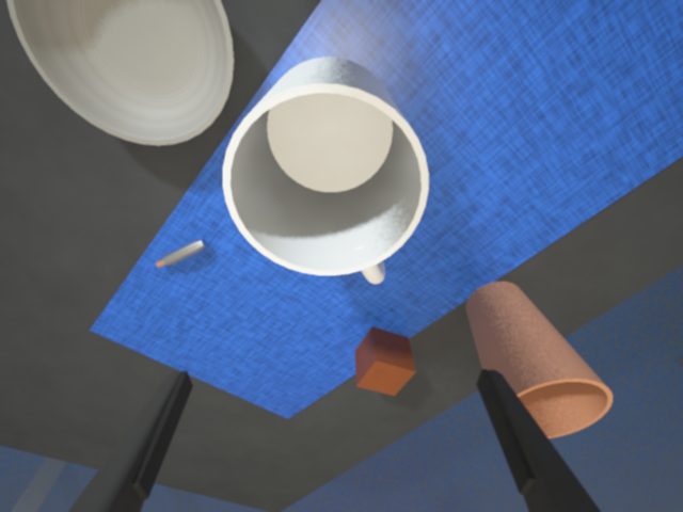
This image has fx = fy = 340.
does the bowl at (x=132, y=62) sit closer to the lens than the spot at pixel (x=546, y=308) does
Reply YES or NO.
YES

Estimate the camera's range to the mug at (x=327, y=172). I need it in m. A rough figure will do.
The mug at (x=327, y=172) sits about 0.24 m away.

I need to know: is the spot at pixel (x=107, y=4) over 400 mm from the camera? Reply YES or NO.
NO

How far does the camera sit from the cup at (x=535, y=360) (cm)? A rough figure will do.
About 23 cm from the camera.

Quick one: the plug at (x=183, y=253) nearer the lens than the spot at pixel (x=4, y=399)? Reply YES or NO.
YES

